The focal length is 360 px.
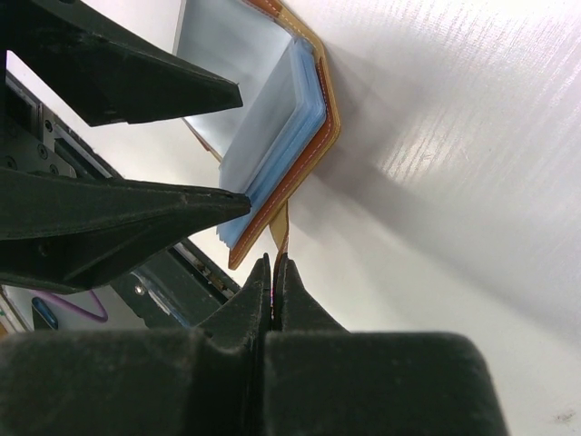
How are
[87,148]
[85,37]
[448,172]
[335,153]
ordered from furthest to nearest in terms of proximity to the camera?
1. [87,148]
2. [335,153]
3. [448,172]
4. [85,37]

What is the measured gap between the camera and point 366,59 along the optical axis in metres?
0.164

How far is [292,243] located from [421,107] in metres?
0.112

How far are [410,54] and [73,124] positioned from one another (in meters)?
0.350

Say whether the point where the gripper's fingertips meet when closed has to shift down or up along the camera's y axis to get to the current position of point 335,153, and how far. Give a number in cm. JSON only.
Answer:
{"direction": "up", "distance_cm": 5.5}

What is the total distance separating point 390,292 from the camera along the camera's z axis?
194 mm

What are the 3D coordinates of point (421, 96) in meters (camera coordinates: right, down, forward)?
(0.056, -0.054, 0.155)

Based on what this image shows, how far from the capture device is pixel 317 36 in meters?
0.175

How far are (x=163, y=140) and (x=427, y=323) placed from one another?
0.743 ft

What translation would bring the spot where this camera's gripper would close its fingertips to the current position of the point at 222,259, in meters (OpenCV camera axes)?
(-0.048, 0.011, 0.128)

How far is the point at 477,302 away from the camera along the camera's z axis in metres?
0.167

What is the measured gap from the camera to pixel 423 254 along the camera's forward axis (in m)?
0.176

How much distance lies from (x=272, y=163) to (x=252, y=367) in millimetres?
111

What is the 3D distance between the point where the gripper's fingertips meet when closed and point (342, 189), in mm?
66

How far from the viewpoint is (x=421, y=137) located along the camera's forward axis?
160mm

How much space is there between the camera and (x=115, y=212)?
11.3 centimetres

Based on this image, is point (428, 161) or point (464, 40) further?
point (428, 161)

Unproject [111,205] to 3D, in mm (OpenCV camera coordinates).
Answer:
(-58, -5, 113)

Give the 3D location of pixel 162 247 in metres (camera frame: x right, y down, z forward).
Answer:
(-0.057, 0.012, 0.157)

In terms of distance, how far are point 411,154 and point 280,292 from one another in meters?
0.098

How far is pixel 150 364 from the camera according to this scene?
0.032 meters

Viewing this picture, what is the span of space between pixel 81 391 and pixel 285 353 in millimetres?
18

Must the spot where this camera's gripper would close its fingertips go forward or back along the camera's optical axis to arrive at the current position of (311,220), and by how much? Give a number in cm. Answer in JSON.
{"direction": "forward", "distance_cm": 6.3}

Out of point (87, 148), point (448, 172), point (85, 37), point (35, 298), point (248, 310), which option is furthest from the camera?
point (35, 298)

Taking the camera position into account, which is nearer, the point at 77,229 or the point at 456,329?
the point at 77,229

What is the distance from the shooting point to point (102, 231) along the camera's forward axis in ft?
0.441

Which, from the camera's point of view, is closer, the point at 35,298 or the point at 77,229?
the point at 77,229
